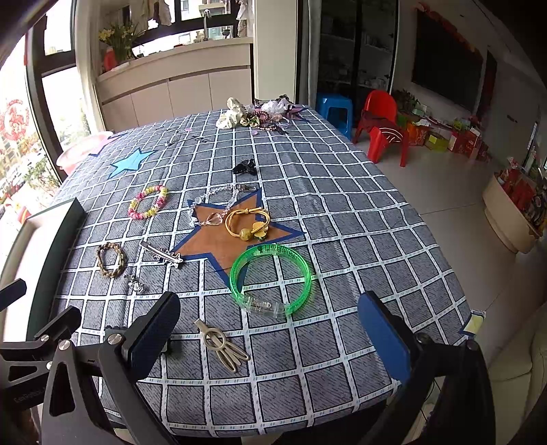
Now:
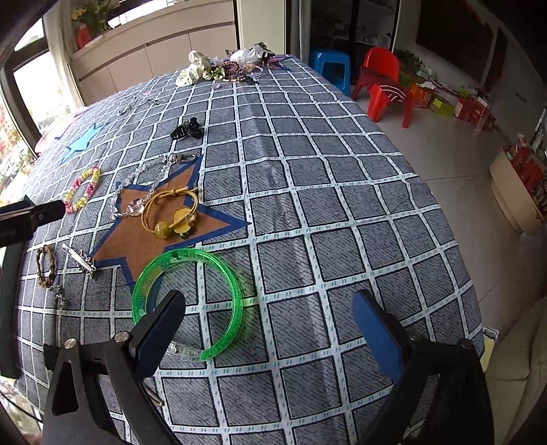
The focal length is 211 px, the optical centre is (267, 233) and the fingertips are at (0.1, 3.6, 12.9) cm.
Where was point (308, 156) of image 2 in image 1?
[335, 193]
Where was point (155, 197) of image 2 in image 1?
[233, 213]
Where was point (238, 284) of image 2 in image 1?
[307, 267]
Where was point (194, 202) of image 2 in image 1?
[266, 218]
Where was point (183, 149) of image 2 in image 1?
[244, 182]
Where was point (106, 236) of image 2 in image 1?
[187, 238]
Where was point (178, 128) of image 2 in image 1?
[238, 166]
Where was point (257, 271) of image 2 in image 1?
[314, 260]
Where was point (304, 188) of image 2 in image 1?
[335, 213]
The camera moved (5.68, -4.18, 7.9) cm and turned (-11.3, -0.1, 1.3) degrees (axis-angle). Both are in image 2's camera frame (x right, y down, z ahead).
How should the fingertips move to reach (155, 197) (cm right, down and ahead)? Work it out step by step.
Same point in image 1: (233, 213)
Lens distortion: too large to triangulate
Estimated depth ≈ 16.5 cm
Right of the camera ≈ -9.9 cm
Down from the camera ≈ -3.2 cm
Offset = (right, down, depth) − fingertips = (-9.9, -3.2, 16.5) − (0.1, 3.6, 12.9) = (-10.0, -6.8, 3.6) cm
Between the fingers? no
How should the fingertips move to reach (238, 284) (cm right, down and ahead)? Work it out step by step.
Same point in image 1: (307, 267)
Lens distortion: small
With the camera's turn undone = (307, 267) rotated by (11.3, 0.1, -1.3) degrees = (307, 224)
Shift in x = 307 − 238 = 69 px
Pixels from centre = 307 − 267 = 40 px
Depth = (focal length × move right − pixels from centre × move ahead) ÷ shift = (211 × 5.68 − 40 × 7.9) ÷ 69 = (1198.48 − 316) ÷ 69 = 882.48 ÷ 69 = 12.8 cm
Right of the camera ≈ -1.9 cm
Down from the camera ≈ 3.2 cm
Offset = (right, down, depth) − fingertips = (-1.9, 3.2, 12.8) − (0.1, 3.6, 12.9) = (-2.0, -0.4, -0.1) cm
Between the fingers? yes
